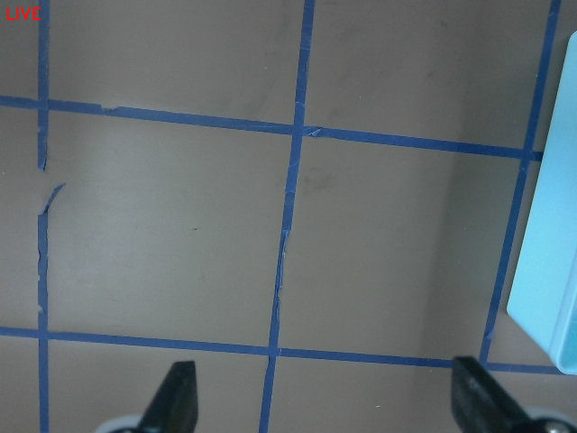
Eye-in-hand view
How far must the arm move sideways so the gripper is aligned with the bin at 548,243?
right: 236mm
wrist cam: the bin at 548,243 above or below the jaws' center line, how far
up: 9mm
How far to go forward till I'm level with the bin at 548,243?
about 242mm
